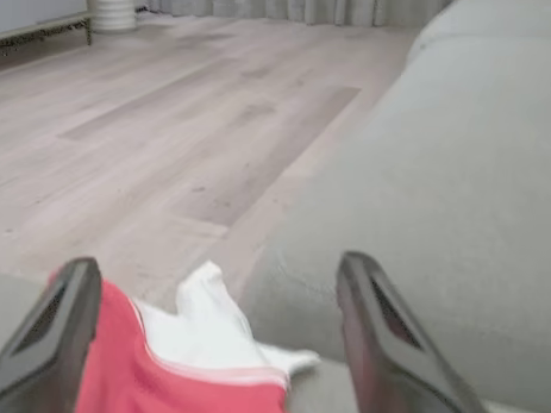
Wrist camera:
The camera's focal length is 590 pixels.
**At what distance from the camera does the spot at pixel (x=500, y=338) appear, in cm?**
~44.4 cm.

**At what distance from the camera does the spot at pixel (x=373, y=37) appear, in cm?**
~313.2 cm.

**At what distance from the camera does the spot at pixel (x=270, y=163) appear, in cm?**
~157.1 cm.

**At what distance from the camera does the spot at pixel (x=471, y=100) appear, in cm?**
~84.3 cm.

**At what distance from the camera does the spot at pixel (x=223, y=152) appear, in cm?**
~162.8 cm.

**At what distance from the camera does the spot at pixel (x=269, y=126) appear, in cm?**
~184.1 cm.

